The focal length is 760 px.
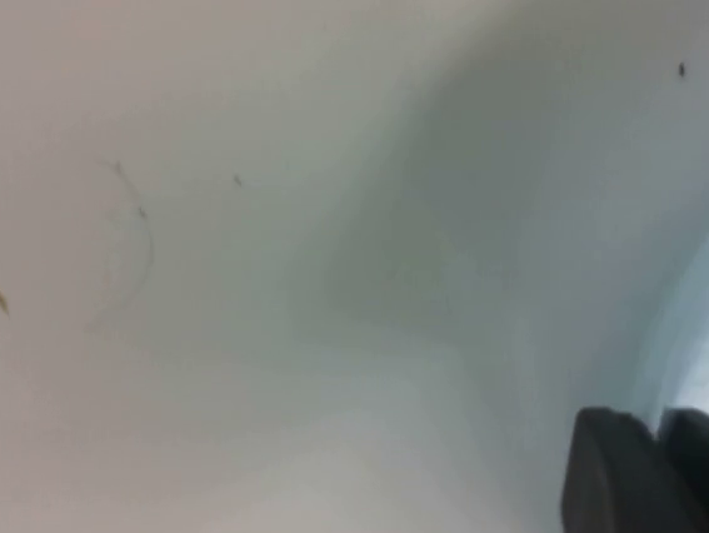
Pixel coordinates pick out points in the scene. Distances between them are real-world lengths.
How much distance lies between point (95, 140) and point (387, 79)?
5.4cm

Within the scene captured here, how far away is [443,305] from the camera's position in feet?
0.475

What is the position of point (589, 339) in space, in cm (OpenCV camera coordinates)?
(4.6, 1.4, 14.7)

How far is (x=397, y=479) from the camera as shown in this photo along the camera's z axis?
147mm

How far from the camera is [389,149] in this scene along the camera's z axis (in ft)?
0.464

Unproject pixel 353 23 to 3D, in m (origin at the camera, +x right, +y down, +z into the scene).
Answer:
(0.000, -0.044, 0.139)

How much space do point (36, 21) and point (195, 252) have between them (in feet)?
0.161

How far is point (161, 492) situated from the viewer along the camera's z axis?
5.67 inches

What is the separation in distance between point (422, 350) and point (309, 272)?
0.026 m

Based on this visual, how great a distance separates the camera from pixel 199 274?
0.141 meters

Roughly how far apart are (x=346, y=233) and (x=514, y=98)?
40 mm

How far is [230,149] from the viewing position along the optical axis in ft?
0.457

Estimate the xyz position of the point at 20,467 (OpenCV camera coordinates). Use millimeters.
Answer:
(-62, 37, 142)

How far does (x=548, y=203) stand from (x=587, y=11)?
36 millimetres

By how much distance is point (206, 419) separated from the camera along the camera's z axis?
0.143 m

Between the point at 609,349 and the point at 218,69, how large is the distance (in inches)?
3.57

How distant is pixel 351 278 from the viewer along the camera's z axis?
0.469ft

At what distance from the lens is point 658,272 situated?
5.80 inches
